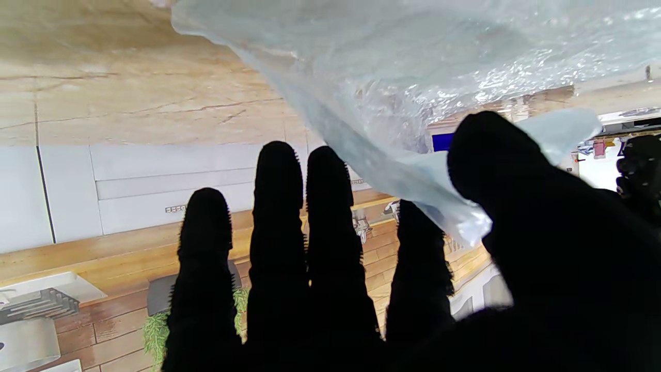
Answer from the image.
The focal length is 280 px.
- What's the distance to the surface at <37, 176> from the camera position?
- Approximately 13.8 inches.
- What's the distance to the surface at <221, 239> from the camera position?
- Approximately 4.4 inches.
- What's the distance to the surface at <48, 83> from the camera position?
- Approximately 6.4 inches.
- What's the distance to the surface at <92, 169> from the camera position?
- Approximately 15.1 inches.
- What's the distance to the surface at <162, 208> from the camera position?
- Approximately 17.5 inches.
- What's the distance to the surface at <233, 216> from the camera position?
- Approximately 20.2 inches.
